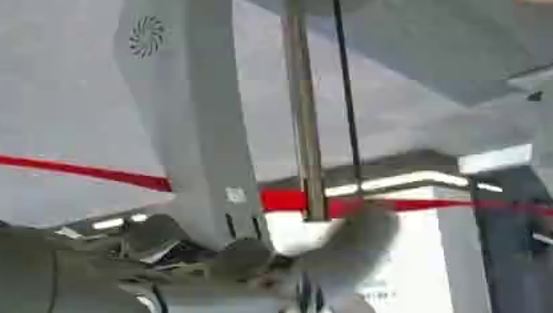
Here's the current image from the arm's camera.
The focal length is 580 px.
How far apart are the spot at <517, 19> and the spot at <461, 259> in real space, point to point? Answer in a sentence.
The spot at <517, 19> and the spot at <461, 259> sit about 3.29 m from each other.
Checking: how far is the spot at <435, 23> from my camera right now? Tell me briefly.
The depth at the spot at <435, 23> is 2.61 m.
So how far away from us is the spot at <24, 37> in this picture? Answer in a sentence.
The spot at <24, 37> appears at a camera distance of 2.21 m.
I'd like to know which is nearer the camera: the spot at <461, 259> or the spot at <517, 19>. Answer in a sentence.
In the comparison between the spot at <461, 259> and the spot at <517, 19>, the closer to the camera is the spot at <517, 19>.
